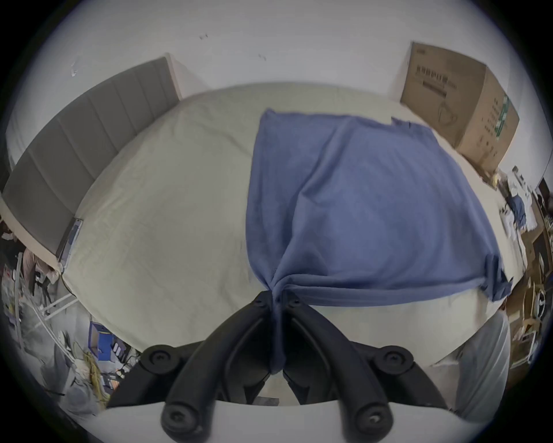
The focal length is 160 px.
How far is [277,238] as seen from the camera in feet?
0.61

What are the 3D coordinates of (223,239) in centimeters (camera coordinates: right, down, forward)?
(-6.7, 2.1, 19.7)

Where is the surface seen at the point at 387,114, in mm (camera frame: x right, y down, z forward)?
(439, -429, 460)

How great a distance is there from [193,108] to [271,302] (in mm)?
785

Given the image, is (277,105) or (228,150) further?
(277,105)

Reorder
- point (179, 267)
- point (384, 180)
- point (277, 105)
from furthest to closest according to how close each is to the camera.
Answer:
point (277, 105)
point (384, 180)
point (179, 267)

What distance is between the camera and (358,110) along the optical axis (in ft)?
1.45

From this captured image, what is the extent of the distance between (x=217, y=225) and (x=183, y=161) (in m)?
0.20

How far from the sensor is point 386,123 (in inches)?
15.59

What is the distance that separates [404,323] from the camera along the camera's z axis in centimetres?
12.4

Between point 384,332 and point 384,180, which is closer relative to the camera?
point 384,332

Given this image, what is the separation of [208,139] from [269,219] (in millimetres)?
286

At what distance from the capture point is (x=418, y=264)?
0.16 m

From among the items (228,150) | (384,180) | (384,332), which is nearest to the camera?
(384,332)

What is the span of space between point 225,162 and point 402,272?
0.33 metres

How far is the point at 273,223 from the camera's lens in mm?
197

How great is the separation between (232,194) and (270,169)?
74mm

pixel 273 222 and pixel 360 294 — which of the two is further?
pixel 273 222

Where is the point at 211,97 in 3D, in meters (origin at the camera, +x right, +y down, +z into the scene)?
(-0.329, -0.633, 0.628)

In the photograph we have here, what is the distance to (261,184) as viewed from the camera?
9.20 inches

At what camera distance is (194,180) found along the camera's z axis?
26.3 cm

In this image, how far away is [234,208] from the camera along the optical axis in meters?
0.22

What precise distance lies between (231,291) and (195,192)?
17.1 cm
